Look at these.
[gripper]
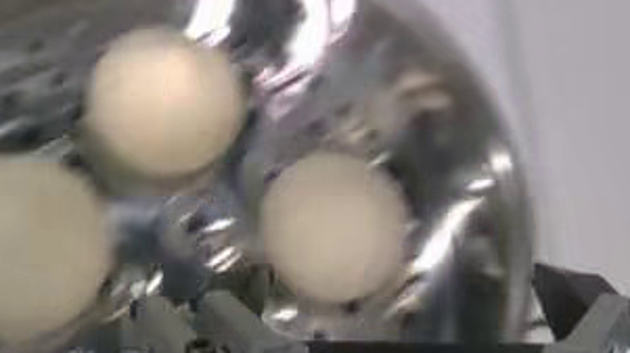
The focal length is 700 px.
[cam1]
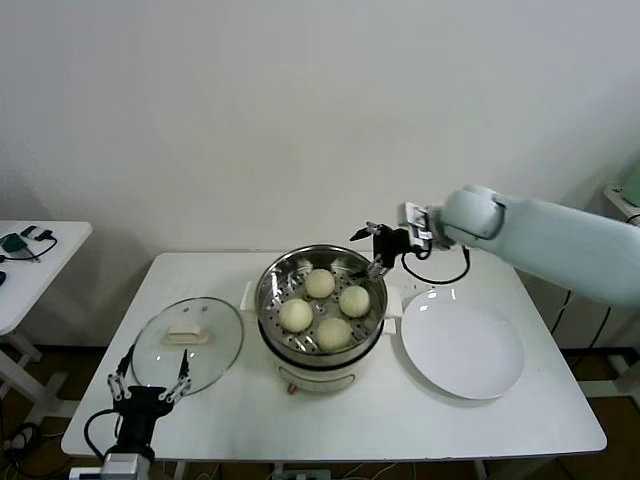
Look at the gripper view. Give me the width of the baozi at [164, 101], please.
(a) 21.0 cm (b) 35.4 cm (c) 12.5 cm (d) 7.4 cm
(d) 7.4 cm
